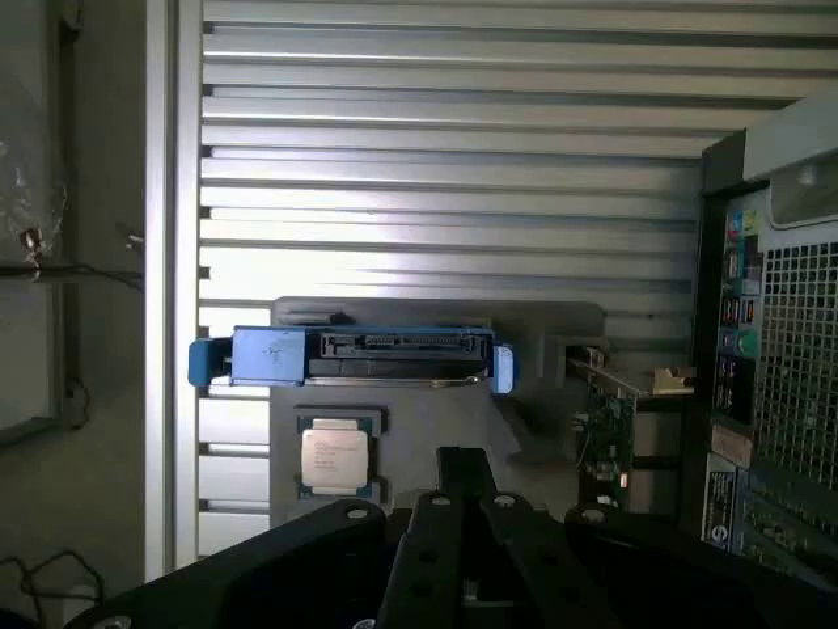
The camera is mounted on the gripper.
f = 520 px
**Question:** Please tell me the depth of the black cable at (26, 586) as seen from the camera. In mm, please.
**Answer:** 1215

